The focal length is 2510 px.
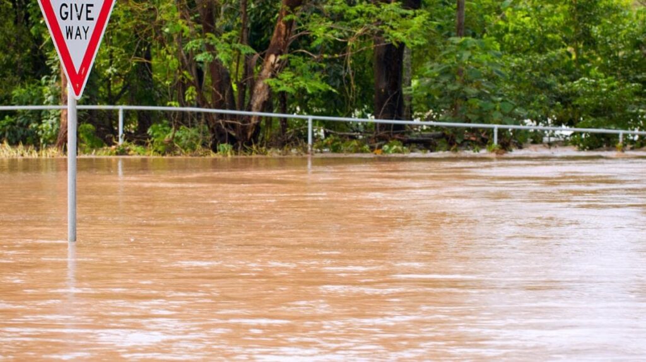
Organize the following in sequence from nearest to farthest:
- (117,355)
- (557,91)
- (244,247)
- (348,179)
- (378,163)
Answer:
(117,355) < (244,247) < (348,179) < (378,163) < (557,91)

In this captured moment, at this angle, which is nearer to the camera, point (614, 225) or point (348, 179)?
point (614, 225)

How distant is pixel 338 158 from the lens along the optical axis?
4266cm

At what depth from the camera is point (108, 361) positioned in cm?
961

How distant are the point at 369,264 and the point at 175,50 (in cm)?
3431

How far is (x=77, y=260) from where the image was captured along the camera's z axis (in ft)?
49.6

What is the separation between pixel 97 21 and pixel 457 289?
3.93 meters

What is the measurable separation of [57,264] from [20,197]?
946 cm

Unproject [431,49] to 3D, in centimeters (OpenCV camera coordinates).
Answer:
(278, -335, 6406)

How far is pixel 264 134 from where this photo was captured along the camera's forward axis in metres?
51.7

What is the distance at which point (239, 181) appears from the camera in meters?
29.6

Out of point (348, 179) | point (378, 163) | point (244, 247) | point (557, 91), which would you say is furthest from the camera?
point (557, 91)

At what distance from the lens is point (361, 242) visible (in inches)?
676

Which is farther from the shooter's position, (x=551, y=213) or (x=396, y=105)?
(x=396, y=105)

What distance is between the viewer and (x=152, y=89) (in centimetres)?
5971

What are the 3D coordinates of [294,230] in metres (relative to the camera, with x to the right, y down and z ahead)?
(-0.21, 0.37, 18.42)

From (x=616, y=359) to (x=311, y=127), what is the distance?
120 ft

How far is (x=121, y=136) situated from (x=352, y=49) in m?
12.0

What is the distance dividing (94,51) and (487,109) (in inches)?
1479

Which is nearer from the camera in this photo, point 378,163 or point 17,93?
point 378,163

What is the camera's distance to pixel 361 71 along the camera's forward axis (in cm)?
6079

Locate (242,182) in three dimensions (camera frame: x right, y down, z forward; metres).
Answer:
(-0.93, 0.02, 29.07)

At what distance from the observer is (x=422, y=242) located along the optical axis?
17.1 meters
